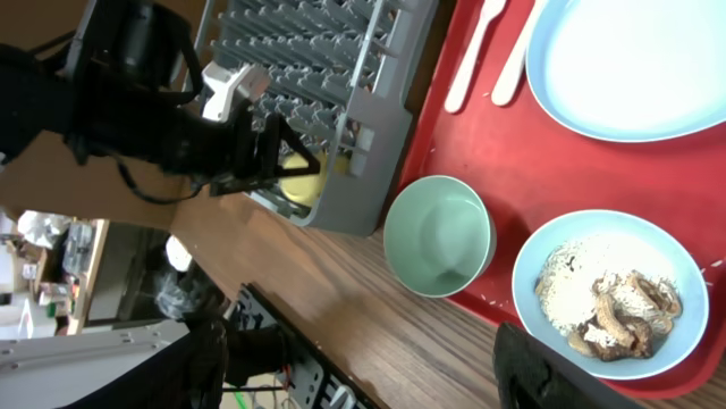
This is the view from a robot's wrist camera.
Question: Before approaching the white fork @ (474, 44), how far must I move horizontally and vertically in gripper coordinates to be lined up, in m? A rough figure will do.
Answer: Move the gripper 0.12 m right and 0.06 m up.

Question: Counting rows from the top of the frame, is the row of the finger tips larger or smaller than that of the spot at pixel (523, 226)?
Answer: The row number is larger for the finger tips.

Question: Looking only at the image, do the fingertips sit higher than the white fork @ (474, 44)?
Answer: No.

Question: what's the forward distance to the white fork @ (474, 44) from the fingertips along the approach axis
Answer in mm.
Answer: 366 mm more.

